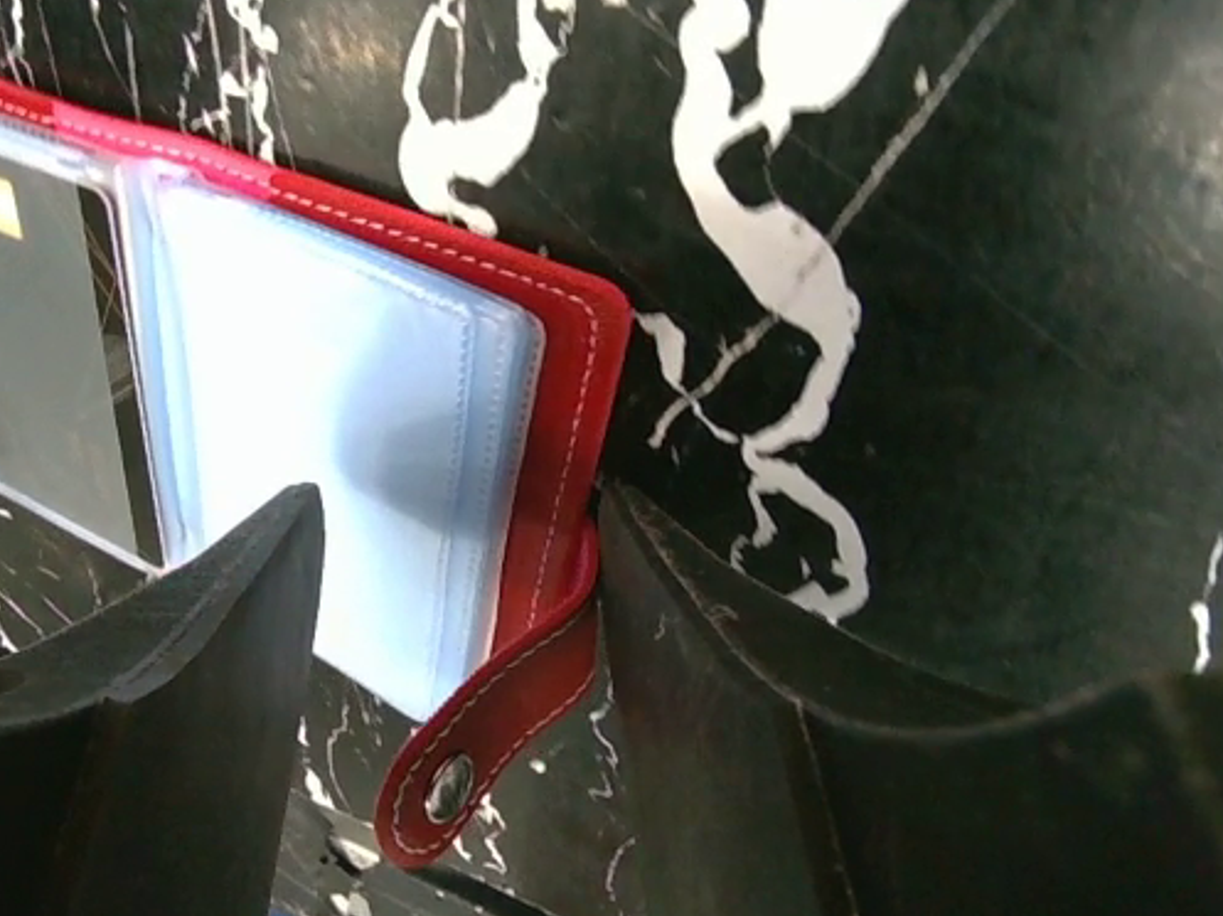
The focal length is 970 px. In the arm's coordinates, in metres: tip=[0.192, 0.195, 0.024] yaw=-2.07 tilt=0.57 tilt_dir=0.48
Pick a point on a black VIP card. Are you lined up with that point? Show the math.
Black VIP card: at (20, 242)
Spot straight below the gripper: (475, 490)
Offset right in the picture ≈ -0.094 m
Offset up in the picture ≈ 0.023 m
Picture right, in the arm's axes = (cos(yaw), sin(yaw)) = (cos(-2.07), sin(-2.07)) = (-0.479, -0.878)
Picture up, in the arm's axes = (-sin(yaw), cos(yaw)) = (0.878, -0.479)
Move = offset right × picture right + offset up × picture up = -0.094 × (-0.479, -0.878) + 0.023 × (0.878, -0.479) = (0.065, 0.072) m
Target = tip + move = (0.192, 0.195) + (0.065, 0.072) = (0.257, 0.267) m
Length of the move = √(0.065² + 0.072²) = 0.097 m
Lined up (within 0.02 m)? 0.097 ≥ 0.02, so no
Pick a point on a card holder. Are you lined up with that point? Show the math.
Card holder: at (372, 237)
Spot straight below the gripper: (475, 490)
Offset right in the picture ≈ -0.019 m
Offset up in the picture ≈ 0.037 m
Picture right, in the arm's axes = (cos(yaw), sin(yaw)) = (cos(-2.07), sin(-2.07)) = (-0.479, -0.878)
Picture up, in the arm's axes = (-sin(yaw), cos(yaw)) = (0.878, -0.479)
Move = offset right × picture right + offset up × picture up = -0.019 × (-0.479, -0.878) + 0.037 × (0.878, -0.479) = (0.042, -0.001) m
Target = tip + move = (0.192, 0.195) + (0.042, -0.001) = (0.234, 0.194) m
Length of the move = √(0.042² + (-0.001)²) = 0.042 m
Lined up (within 0.02 m)? 0.042 ≥ 0.02, so no
